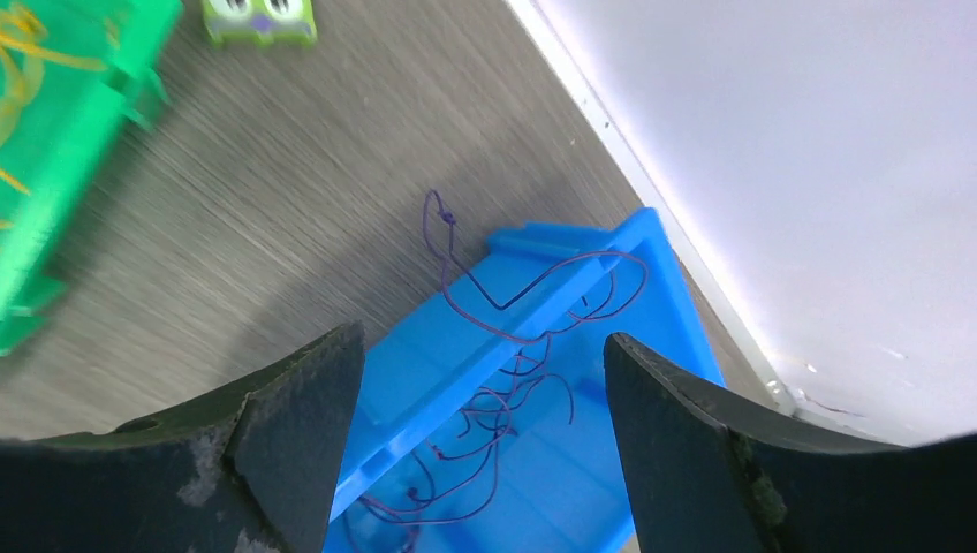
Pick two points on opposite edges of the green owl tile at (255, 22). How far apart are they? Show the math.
Real size ~ 4.7 cm
Edge pixels: (204, 22), (313, 22)
Size in the image = 313 - 204 = 109 px
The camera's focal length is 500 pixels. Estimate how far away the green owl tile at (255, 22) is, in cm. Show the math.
Depth = focal length * real size / size in the image = 500 * 4.7 / 109 = 21.6 cm
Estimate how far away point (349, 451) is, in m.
0.20
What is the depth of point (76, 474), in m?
0.05
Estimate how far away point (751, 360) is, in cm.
51.3
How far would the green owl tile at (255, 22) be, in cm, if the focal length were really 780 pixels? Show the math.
Depth = focal length * real size / size in the image = 780 * 4.7 / 109 = 33.6 cm
